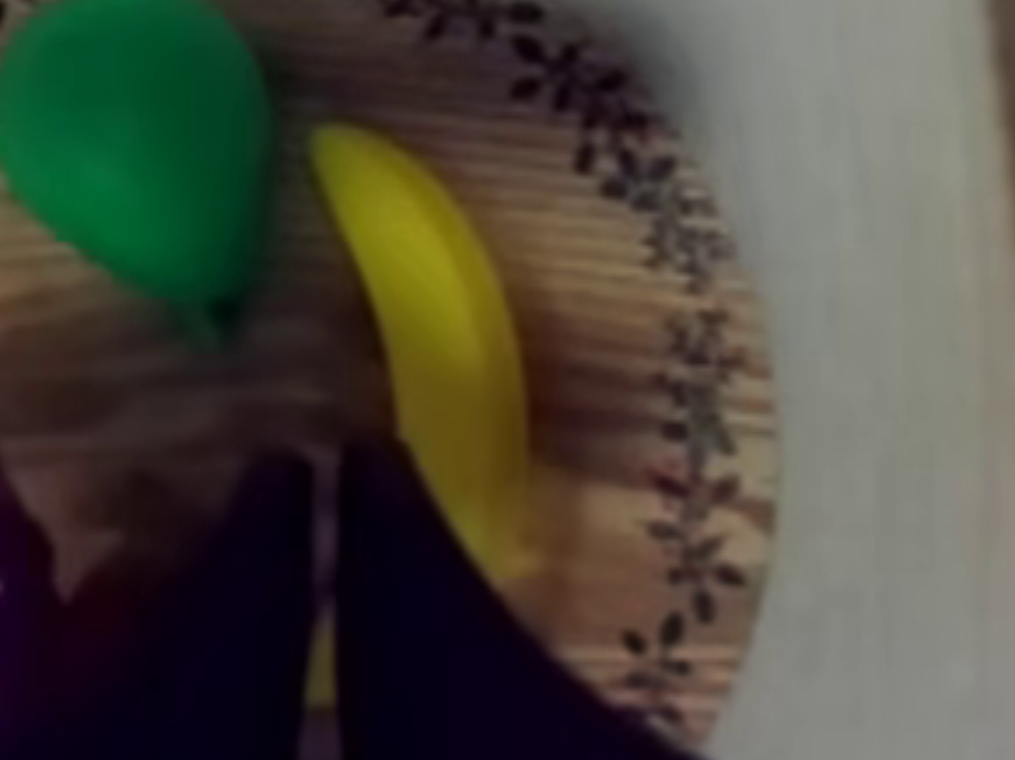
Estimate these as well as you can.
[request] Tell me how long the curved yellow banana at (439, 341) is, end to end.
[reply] 103mm
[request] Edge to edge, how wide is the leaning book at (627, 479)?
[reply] Not visible
